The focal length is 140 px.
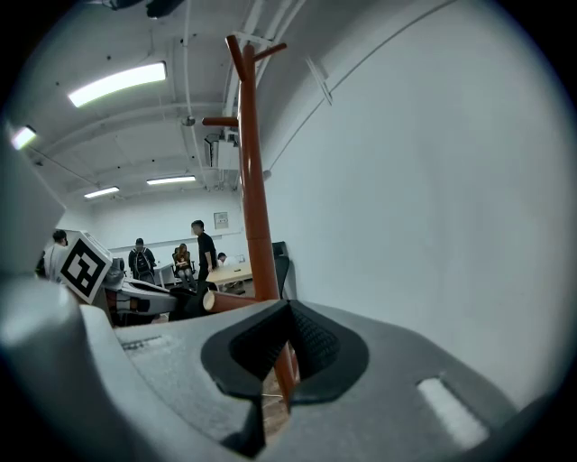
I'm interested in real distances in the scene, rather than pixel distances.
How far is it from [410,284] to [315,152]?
39.69 inches

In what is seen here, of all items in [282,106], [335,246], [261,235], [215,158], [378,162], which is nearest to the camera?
[261,235]

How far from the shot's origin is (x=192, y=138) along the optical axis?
7.030 feet

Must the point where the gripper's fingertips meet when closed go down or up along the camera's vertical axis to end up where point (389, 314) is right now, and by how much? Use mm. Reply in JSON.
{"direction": "down", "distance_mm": 374}

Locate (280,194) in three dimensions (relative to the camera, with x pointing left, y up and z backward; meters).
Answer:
(0.107, 0.424, -1.547)

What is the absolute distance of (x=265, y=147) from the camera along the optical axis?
1881 mm

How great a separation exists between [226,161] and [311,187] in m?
2.256

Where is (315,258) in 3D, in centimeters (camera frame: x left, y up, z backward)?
(-20.3, -22.4, -108.3)

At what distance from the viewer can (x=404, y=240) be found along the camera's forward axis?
1.595 feet

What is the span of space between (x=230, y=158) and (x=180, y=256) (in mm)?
2872

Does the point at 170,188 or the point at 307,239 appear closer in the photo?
the point at 307,239

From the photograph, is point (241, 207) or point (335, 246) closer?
point (335, 246)

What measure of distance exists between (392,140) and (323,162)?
0.489 m

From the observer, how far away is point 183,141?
208.8 centimetres

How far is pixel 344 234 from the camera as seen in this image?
79.5 centimetres

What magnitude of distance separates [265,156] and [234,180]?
244.7cm

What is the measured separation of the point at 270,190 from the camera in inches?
72.57

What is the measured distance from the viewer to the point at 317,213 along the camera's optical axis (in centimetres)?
100.5

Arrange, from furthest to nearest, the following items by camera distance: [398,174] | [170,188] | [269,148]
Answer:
1. [170,188]
2. [269,148]
3. [398,174]

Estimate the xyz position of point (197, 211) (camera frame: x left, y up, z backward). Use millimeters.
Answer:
(2876, 605, -3756)

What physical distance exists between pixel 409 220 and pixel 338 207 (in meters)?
0.421

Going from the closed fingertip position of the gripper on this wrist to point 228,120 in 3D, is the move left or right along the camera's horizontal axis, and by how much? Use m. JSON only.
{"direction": "left", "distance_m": 0.099}

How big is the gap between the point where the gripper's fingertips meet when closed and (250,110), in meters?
0.247

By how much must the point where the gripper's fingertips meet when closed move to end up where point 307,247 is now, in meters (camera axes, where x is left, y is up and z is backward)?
(-0.160, -0.091, -1.054)

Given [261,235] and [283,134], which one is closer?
[261,235]

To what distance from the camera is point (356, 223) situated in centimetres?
71.4

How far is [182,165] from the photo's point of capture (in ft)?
8.994
